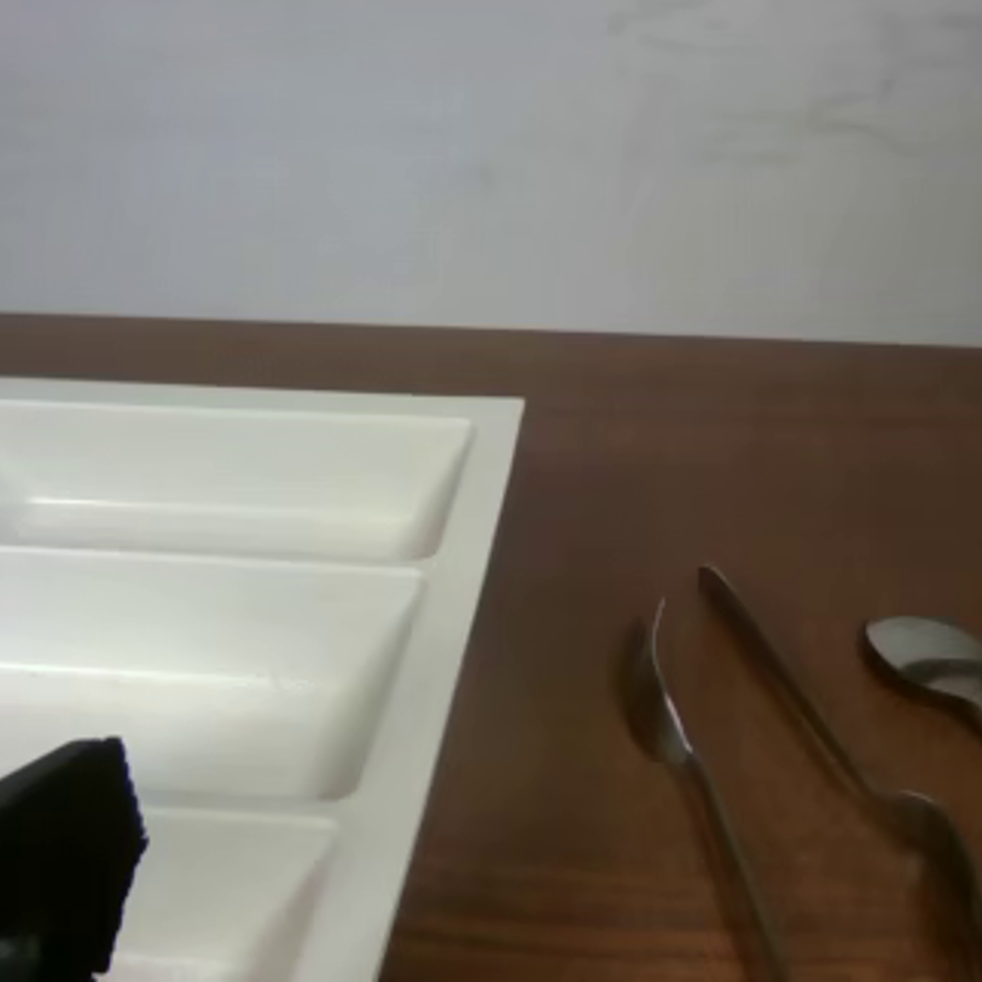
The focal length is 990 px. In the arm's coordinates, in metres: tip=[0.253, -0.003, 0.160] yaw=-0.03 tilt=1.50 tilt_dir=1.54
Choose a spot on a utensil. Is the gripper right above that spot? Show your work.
Utensil: at (949, 666)
Spot straight below the gripper: below the image
Gap right in the image ≈ 0.132 m
Gap up in the image ≈ 0.211 m
Image right, in the arm's axes = (cos(yaw), sin(yaw)) = (cos(-0.03), sin(-0.03)) = (1.000, -0.030)
Image up, in the arm's axes = (-sin(yaw), cos(yaw)) = (0.030, 1.000)
Move = gap right · image right + gap up · image up = 0.132 · (1.000, -0.030) + 0.211 · (0.030, 1.000) = (0.138, 0.207) m
Goal = tip + move = (0.253, -0.003) + (0.138, 0.207) = (0.391, 0.204) m
Length of the move = √(0.138² + 0.207²) = 0.249 m
Lined up (within 0.02 m)? 0.249 ≥ 0.02, so no
